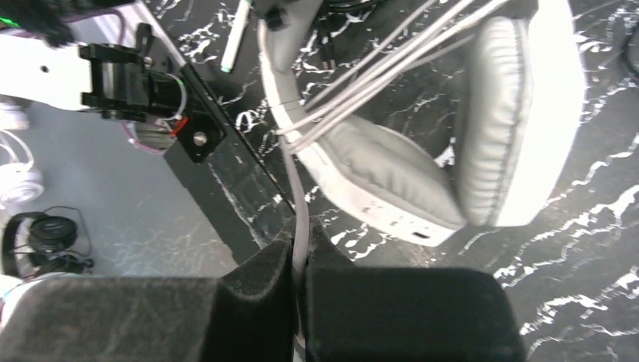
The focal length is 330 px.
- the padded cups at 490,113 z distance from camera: 166 mm
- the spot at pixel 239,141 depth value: 453 mm
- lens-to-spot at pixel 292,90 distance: 236 mm
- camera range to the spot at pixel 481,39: 172 mm
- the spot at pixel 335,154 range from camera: 213 mm
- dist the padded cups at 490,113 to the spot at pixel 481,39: 41 mm
